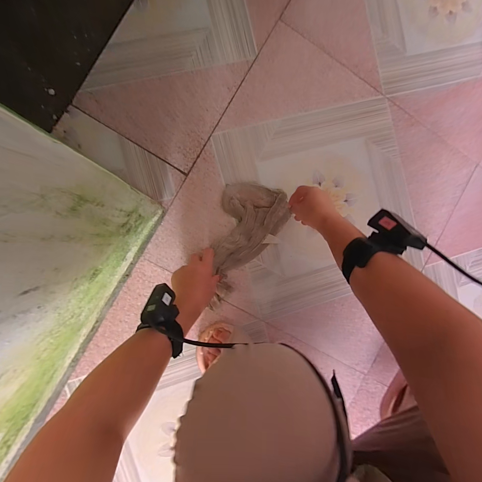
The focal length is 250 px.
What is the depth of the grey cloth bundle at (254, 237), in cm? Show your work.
Endpoints: (240, 181), (213, 308)
Physical span ≈ 28.5 cm
Apparent span = sqrt((240 - 213)^2 + (308 - 181)^2) = 130 px
Distance from the camera = focal length * physical span / apparent span = 250 * 28.5 / 130 = 54.8 cm
